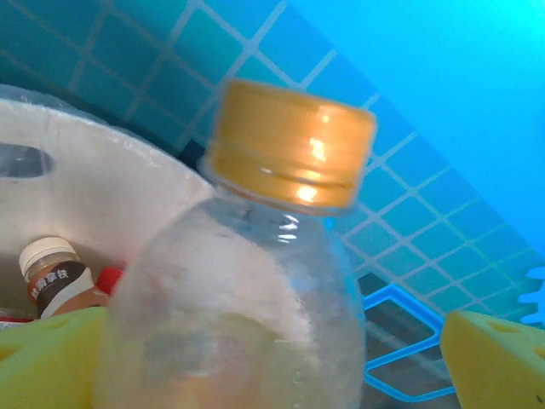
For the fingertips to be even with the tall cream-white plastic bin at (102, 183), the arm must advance 115 mm.
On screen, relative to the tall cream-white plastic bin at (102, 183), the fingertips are lower.
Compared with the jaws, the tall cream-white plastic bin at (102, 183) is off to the left.
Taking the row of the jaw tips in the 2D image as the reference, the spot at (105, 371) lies below it.
